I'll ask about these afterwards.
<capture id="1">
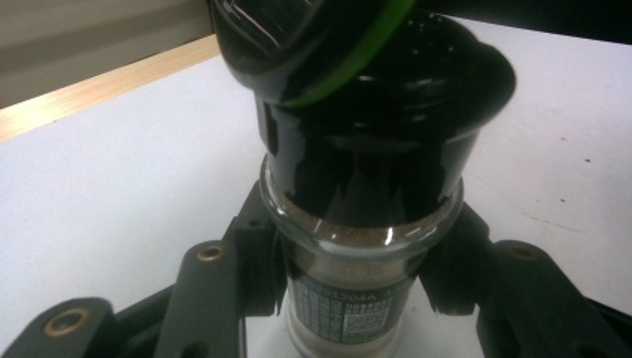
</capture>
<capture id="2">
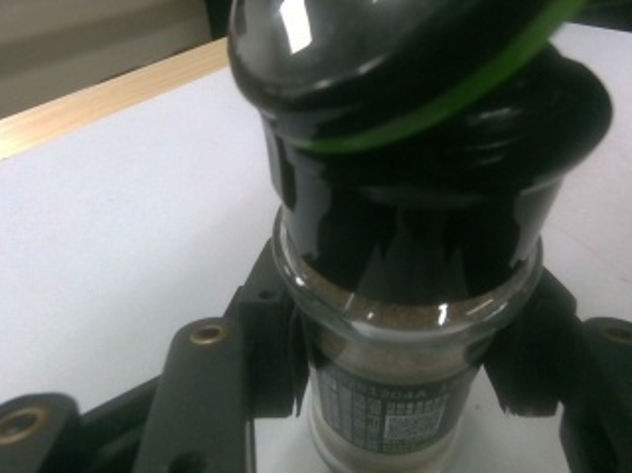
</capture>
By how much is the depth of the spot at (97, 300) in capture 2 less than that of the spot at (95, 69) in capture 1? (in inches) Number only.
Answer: 40.6
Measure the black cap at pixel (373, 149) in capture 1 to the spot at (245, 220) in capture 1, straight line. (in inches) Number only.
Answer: 1.6
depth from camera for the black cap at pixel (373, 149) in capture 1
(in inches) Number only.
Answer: 1.8
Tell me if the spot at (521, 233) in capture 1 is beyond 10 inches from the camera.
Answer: No.
